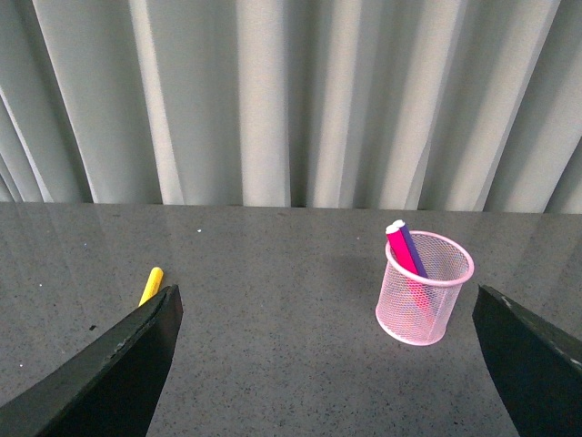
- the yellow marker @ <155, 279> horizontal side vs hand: Left.
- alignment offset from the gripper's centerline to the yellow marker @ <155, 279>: 18.3 cm to the left, then 22.5 cm down.
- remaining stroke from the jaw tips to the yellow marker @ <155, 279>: 29.0 cm.
